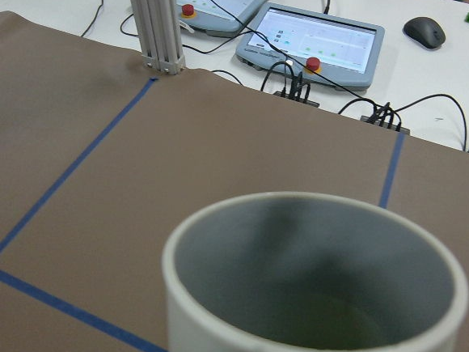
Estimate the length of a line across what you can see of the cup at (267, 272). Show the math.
Physical size ≈ 9.1 cm
Endpoints: (162, 272), (463, 272)
Apparent size = 463 - 162 = 301 px
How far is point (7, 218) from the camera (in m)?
0.451
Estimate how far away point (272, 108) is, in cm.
58.8
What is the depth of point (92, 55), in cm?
65.6
